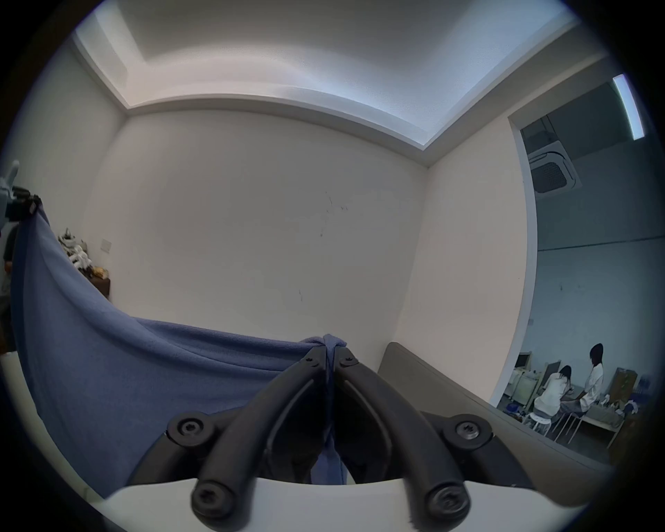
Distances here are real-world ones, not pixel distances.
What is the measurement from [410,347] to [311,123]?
168.7 cm

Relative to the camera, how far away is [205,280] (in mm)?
1083

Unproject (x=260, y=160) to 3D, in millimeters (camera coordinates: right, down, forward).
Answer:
(-493, -720, 1162)

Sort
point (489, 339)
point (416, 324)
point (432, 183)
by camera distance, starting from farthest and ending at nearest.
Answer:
point (432, 183), point (416, 324), point (489, 339)

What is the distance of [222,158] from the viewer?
1.117 m

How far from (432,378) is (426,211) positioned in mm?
1099

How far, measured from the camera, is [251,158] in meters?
1.152

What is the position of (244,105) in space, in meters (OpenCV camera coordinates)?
(-0.678, -1.232, 1.067)

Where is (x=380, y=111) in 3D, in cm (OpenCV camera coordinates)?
(38.2, -124.0, 122.6)

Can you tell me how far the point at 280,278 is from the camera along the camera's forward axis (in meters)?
1.164

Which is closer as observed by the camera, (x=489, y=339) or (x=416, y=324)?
(x=489, y=339)

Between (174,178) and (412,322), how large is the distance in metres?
1.946

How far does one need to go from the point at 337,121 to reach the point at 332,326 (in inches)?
55.67

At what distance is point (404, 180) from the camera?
1323mm

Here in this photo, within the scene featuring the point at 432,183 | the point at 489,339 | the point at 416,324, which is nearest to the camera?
the point at 489,339

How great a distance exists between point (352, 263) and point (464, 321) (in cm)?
73.9

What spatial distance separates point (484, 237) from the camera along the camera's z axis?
73.2 cm

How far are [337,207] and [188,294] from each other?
3.754 ft

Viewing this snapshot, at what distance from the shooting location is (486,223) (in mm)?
727

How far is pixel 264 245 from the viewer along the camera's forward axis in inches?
45.49

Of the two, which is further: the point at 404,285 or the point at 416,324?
the point at 404,285

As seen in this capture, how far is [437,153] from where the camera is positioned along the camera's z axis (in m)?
1.166

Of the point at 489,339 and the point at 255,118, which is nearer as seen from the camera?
the point at 489,339
